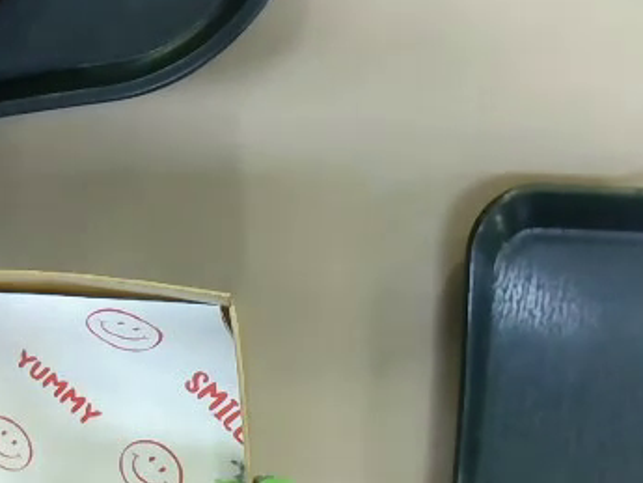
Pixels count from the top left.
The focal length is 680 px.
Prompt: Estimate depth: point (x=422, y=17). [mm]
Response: It's 300 mm away.

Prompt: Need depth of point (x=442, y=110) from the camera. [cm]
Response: Around 30.3 cm.

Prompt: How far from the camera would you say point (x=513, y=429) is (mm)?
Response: It's roughly 310 mm from the lens.

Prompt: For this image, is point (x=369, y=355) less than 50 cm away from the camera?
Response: yes

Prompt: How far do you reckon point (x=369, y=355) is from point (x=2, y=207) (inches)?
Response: They're about 7.5 in apart.

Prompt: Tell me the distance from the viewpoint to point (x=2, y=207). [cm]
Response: About 30.2 cm from the camera.

